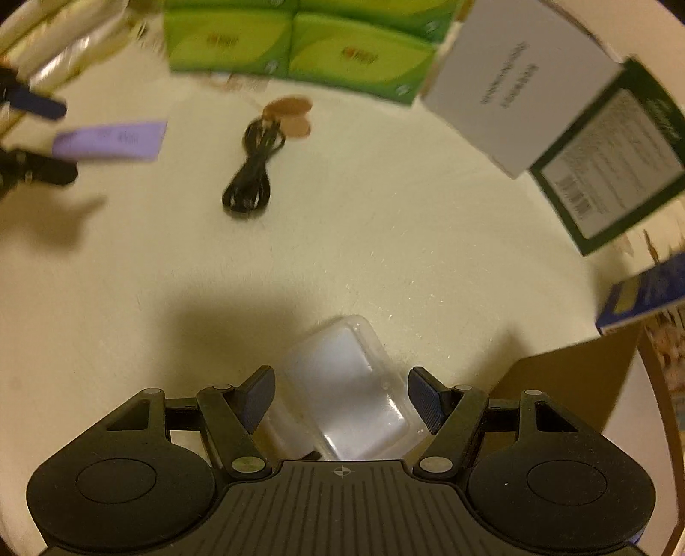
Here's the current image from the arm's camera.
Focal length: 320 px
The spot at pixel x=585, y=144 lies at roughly 22.6 cm from the camera.
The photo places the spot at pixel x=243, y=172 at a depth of 20.3 cm.
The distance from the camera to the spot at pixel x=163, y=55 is 25.3 cm.
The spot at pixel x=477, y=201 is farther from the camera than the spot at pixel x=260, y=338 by 8.0 cm.
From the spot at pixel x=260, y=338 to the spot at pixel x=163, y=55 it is 35.9 cm.
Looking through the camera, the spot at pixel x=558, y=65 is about 17.0 cm away.
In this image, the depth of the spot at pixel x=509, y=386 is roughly 19.3 cm.
